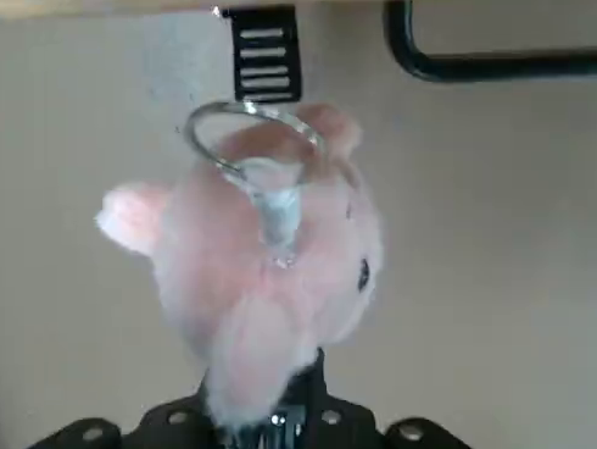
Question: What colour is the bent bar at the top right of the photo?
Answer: The bent bar is black.

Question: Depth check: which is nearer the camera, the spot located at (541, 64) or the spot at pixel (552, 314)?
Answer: I'd say the spot located at (541, 64).

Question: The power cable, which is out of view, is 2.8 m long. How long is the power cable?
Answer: 2.8 m long

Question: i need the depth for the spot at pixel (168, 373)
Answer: The spot at pixel (168, 373) sits about 21.7 inches away.

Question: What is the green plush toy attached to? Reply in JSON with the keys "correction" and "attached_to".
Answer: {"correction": "The plush toy is pink, not green.", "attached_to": "a metal ring"}

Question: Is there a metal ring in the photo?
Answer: Yes, there is a metal ring in front of the plush toy.

